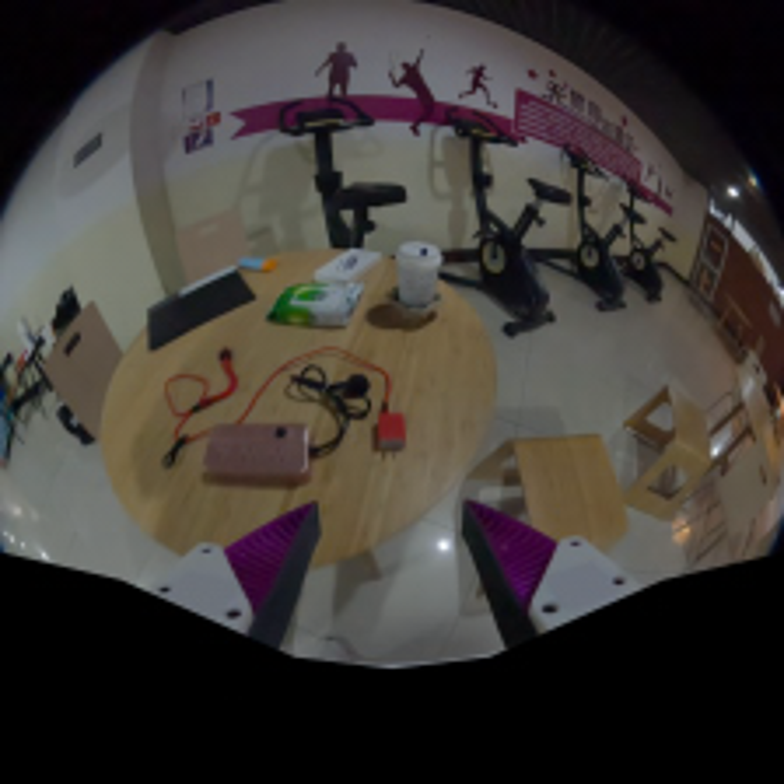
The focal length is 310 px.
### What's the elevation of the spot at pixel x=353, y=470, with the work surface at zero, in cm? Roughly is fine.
It's 0 cm up.

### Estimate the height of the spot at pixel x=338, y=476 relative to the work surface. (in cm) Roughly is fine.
Its height is 0 cm.

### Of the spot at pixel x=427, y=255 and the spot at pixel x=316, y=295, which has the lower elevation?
The spot at pixel x=316, y=295 is lower.

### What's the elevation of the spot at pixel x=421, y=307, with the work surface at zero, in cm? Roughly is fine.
Its height is 4 cm.

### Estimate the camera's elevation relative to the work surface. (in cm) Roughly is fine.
The camera is at 39 cm.

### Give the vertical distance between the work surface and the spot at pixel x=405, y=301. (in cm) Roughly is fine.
Its height is 4 cm.

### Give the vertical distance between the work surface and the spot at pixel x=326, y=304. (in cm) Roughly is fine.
Its height is 4 cm.

